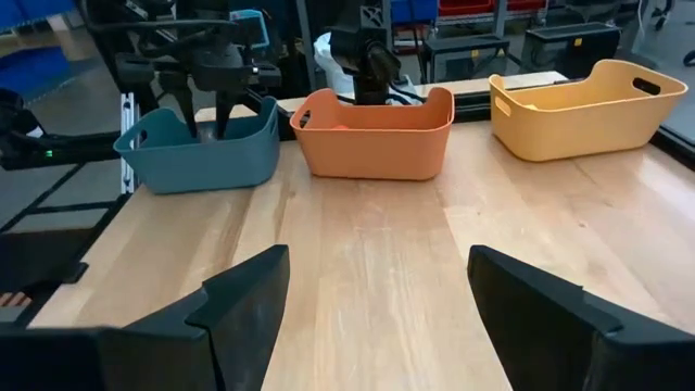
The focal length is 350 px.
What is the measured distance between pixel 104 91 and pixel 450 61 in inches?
138.31

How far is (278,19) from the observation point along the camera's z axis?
237.1 centimetres

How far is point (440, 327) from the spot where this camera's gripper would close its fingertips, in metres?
0.208

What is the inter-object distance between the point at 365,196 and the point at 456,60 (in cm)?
199.6

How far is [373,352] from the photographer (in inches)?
10.84

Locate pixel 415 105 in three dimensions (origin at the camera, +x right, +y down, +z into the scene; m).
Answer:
(0.096, -0.133, 0.510)

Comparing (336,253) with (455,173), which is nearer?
(336,253)

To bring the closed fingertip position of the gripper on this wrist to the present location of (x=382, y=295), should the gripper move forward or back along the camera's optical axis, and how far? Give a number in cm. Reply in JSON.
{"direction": "forward", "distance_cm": 20.8}

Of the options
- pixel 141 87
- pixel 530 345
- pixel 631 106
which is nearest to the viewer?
pixel 530 345

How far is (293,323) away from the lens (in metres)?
0.304

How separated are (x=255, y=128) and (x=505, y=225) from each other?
1.271 ft

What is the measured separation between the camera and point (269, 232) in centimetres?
40.2

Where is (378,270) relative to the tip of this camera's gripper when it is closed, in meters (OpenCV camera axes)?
(0.018, 0.053, 0.232)

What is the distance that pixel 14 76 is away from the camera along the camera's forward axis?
3122mm

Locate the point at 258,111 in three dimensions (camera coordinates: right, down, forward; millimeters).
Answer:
(-141, -134, 546)

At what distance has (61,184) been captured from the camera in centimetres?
216.2

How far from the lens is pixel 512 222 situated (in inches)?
14.79

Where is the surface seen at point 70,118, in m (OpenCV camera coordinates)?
(-2.482, -0.695, 3.086)

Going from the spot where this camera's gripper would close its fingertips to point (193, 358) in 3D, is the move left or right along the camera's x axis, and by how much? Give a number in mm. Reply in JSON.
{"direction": "left", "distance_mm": 34}

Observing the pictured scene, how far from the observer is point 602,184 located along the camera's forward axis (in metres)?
0.409

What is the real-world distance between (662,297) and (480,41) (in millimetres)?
2142

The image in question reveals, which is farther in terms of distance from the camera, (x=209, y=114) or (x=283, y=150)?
(x=209, y=114)

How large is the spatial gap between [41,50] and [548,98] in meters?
4.517

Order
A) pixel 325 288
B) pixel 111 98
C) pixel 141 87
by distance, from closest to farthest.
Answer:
pixel 325 288 < pixel 141 87 < pixel 111 98

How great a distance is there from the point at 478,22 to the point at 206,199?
409.4 centimetres

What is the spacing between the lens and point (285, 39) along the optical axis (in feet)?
8.204

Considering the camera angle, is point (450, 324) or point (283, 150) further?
point (283, 150)
